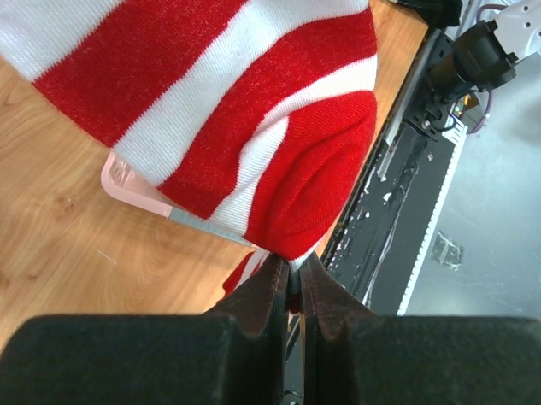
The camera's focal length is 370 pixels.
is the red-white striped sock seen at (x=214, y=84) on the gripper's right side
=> Nope.
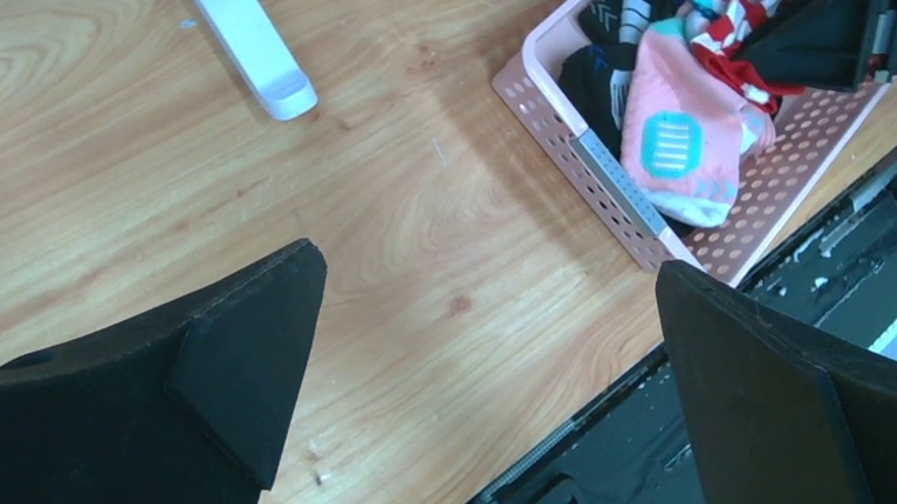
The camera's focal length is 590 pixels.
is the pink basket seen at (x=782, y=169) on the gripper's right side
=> Yep.
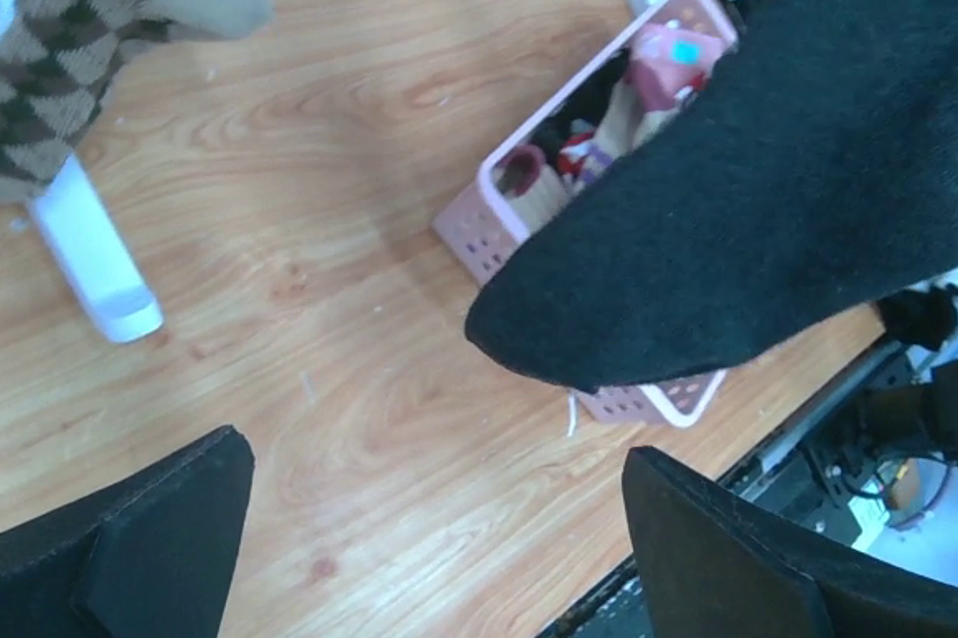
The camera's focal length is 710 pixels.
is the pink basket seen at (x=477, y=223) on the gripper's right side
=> Yep.
